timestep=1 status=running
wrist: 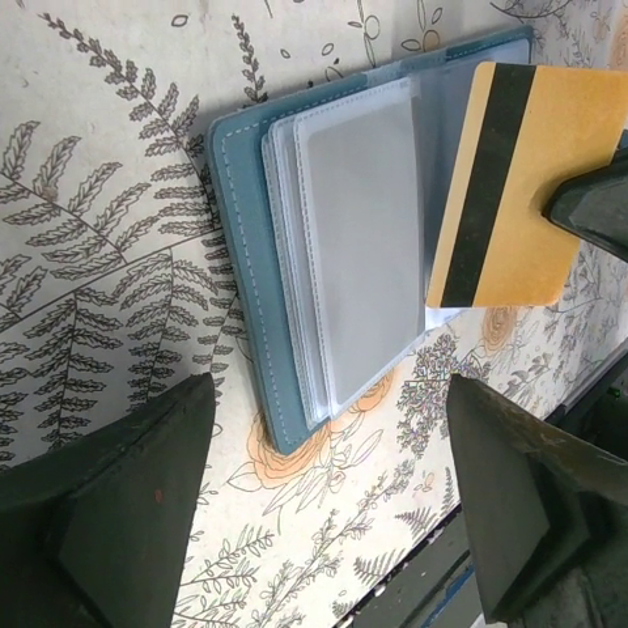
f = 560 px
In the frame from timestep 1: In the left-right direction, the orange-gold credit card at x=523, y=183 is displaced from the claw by 6 cm to the right.
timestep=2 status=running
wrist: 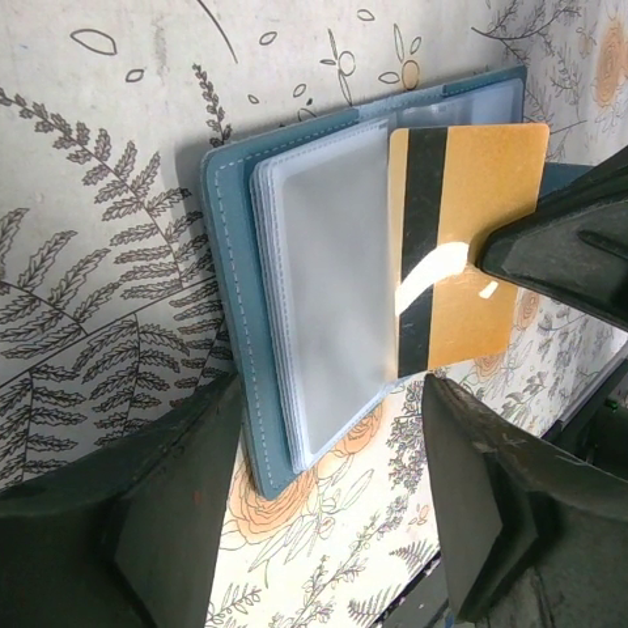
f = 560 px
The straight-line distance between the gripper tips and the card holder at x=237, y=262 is 4 cm.
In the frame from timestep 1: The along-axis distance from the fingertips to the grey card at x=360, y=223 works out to 5 cm.
